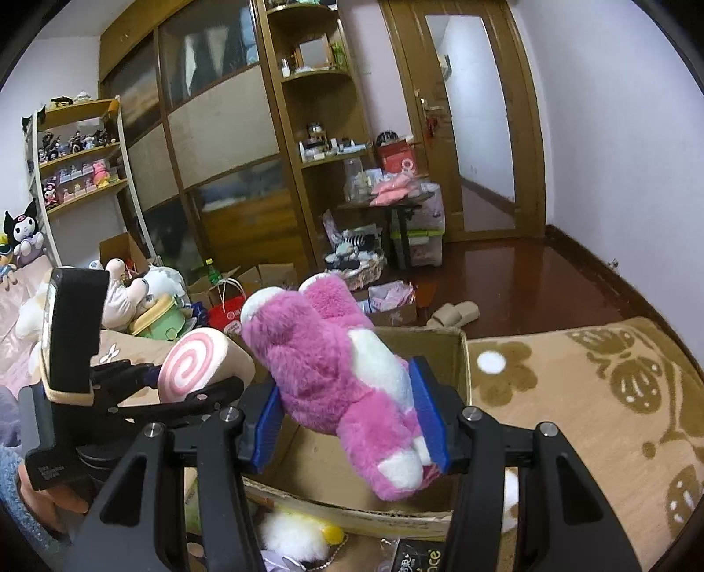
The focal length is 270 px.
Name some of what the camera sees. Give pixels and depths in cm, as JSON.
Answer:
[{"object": "pink plush bear", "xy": [335, 365], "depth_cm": 9.6}, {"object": "wooden door", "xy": [480, 128], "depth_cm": 136.4}]

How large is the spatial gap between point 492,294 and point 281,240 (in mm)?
1087

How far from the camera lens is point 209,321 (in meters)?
0.897

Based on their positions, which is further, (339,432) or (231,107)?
(231,107)

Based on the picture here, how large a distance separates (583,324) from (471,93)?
1.478m

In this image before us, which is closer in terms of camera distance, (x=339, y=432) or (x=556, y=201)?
(x=339, y=432)

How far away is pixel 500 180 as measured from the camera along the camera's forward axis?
150.8cm

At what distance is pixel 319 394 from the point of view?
0.094m

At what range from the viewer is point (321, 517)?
13.1cm

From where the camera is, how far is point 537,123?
1.198m

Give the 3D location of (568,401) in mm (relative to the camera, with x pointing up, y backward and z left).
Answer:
(-112, -194, -223)

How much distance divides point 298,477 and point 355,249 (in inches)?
42.85

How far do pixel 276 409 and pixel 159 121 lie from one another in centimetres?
174.2

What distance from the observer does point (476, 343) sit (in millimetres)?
316

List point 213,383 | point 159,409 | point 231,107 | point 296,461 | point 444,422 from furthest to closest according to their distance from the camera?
point 231,107 > point 296,461 > point 213,383 > point 159,409 > point 444,422

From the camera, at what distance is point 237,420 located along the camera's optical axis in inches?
2.76

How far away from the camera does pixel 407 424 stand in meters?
0.095

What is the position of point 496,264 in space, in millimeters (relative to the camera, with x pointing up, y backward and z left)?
(158, -1400, -840)
